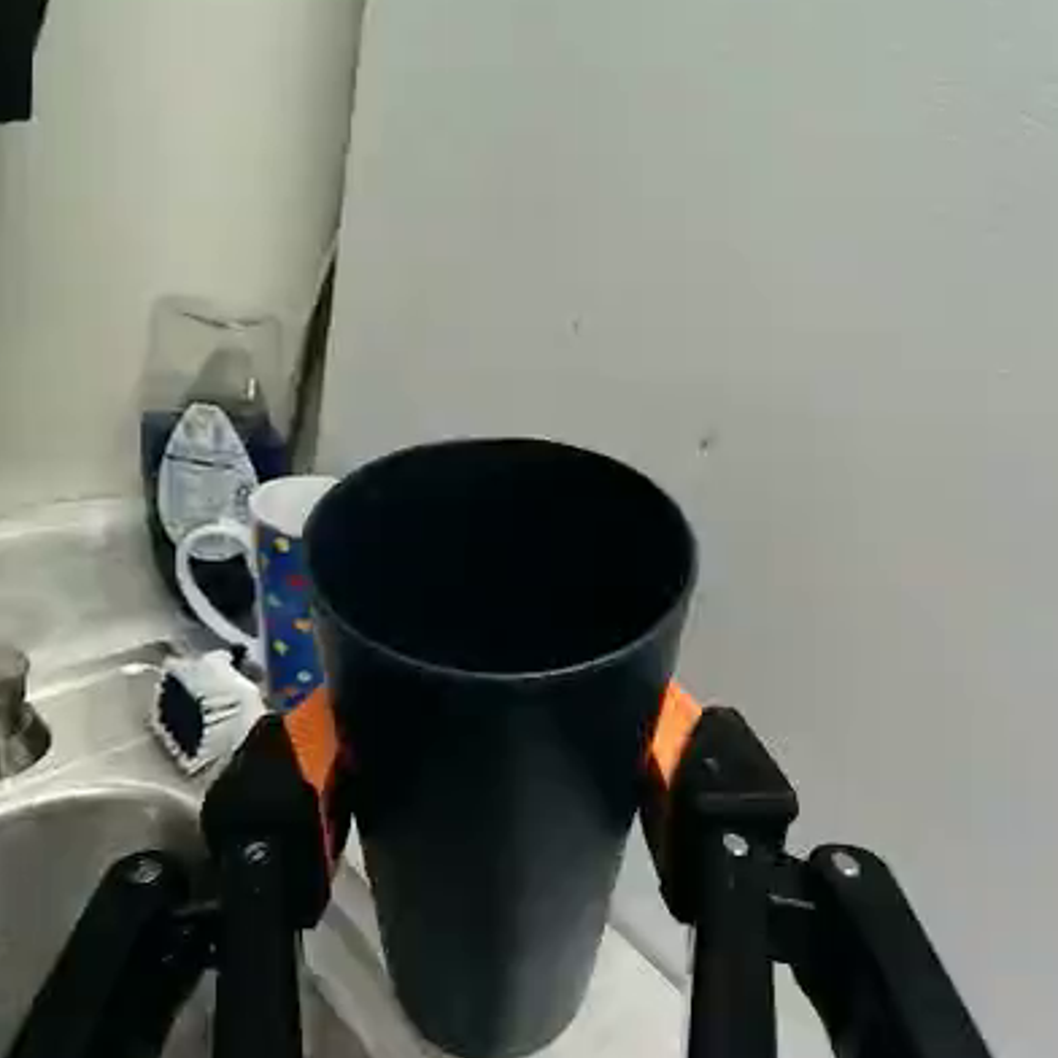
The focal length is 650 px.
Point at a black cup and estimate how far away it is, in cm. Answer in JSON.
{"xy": [503, 581], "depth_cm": 17.0}
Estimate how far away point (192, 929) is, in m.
0.114
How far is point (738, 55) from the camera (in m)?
0.235
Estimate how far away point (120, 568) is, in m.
0.454
